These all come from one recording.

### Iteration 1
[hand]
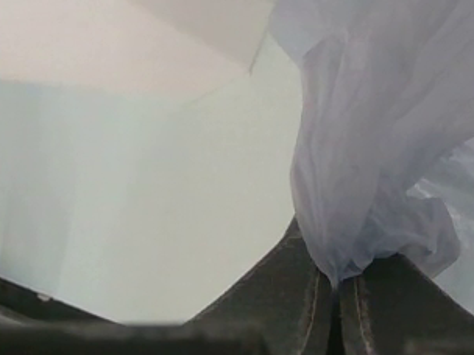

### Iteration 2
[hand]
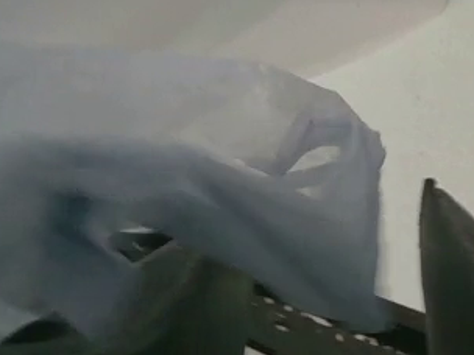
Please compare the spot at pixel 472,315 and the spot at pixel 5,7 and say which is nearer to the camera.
The closer one is the spot at pixel 472,315.
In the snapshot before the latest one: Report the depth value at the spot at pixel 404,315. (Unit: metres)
0.078 meters or so.
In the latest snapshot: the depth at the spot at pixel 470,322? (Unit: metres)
Roughly 0.082 meters.
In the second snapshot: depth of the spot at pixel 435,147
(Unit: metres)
0.376 meters or so.
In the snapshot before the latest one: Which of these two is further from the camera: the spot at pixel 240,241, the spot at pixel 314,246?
The spot at pixel 240,241 is further.
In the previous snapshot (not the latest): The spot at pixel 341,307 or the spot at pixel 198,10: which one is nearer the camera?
The spot at pixel 341,307, it seems.
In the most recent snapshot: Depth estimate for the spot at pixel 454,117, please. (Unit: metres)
The depth is 0.364 meters.
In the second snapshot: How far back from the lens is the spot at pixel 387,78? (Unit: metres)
It's roughly 0.389 meters from the lens.
